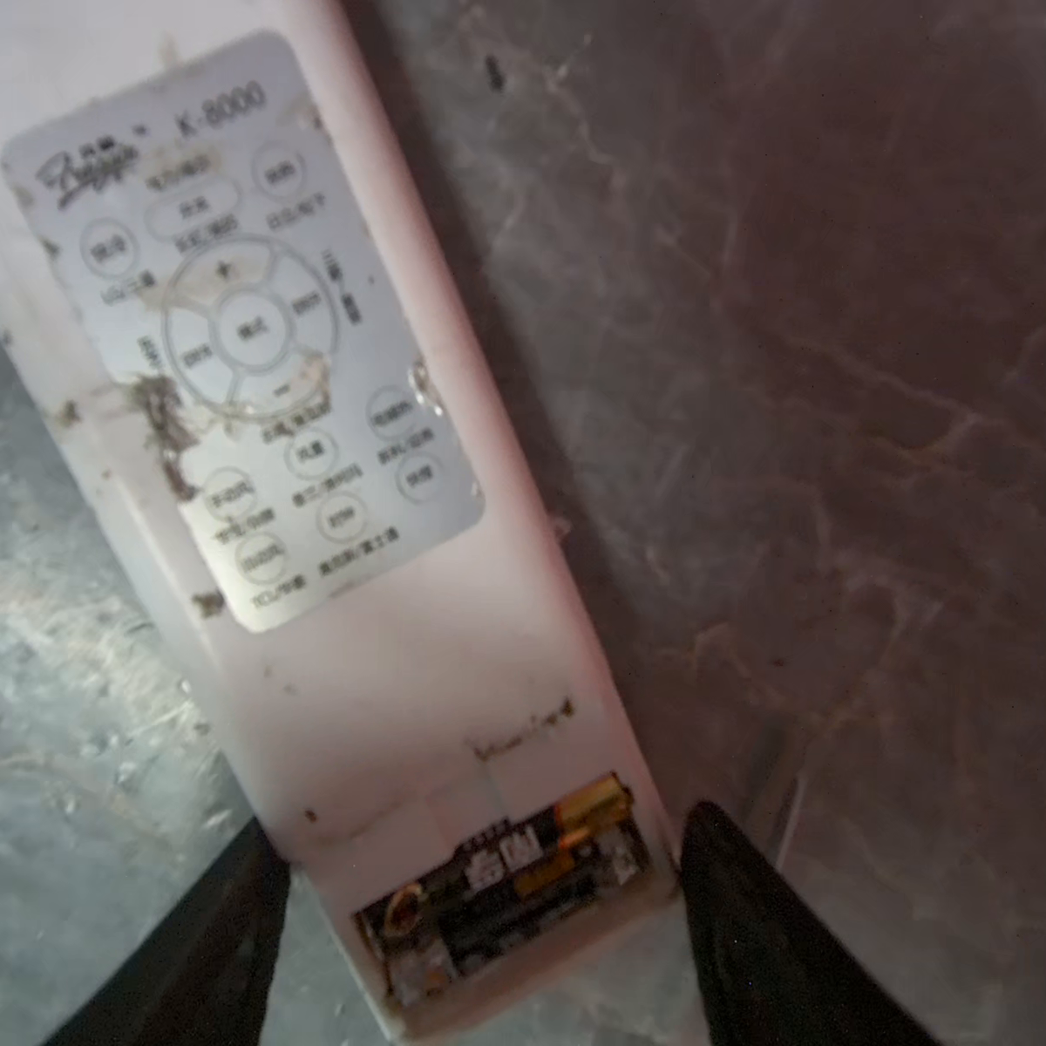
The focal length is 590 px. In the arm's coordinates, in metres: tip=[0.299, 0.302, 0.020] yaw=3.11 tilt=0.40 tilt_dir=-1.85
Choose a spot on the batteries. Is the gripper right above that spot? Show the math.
Batteries: pixel (511, 870)
Going straight down, the gripper lands at: (469, 844)
Gap right in the picture ≈ 0.005 m
Gap up in the picture ≈ 0.002 m
Picture right, in the arm's axes = (cos(yaw), sin(yaw)) = (cos(3.11), sin(3.11)) = (-1.000, 0.032)
Picture up, in the arm's axes = (-sin(yaw), cos(yaw)) = (-0.032, -1.000)
Move = gap right · picture right + gap up · picture up = 0.005 · (-1.000, 0.032) + 0.002 · (-0.032, -1.000) = (-0.005, -0.002) m
New position = tip + move = (0.299, 0.302) + (-0.005, -0.002) = (0.294, 0.300) m
Distance to move = √((-0.005)² + (-0.002)²) = 0.005 m
Lined up (within 0.02 m)? 0.005 < 0.02, so yes
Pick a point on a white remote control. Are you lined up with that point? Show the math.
White remote control: pixel (284, 363)
Going straight down, the gripper lands at: (469, 844)
Gap right in the picture ≈ -0.024 m
Gap up in the picture ≈ 0.068 m
Picture right, in the arm's axes = (cos(yaw), sin(yaw)) = (cos(3.11), sin(3.11)) = (-1.000, 0.032)
Picture up, in the arm's axes = (-sin(yaw), cos(yaw)) = (-0.032, -1.000)
Move = gap right · picture right + gap up · picture up = -0.024 · (-1.000, 0.032) + 0.068 · (-0.032, -1.000) = (0.022, -0.069) m
New position = tip + move = (0.299, 0.302) + (0.022, -0.069) = (0.321, 0.233) m
Distance to move = √(0.022² + (-0.069)²) = 0.072 m
Lined up (within 0.02 m)? 0.072 ≥ 0.02, so no
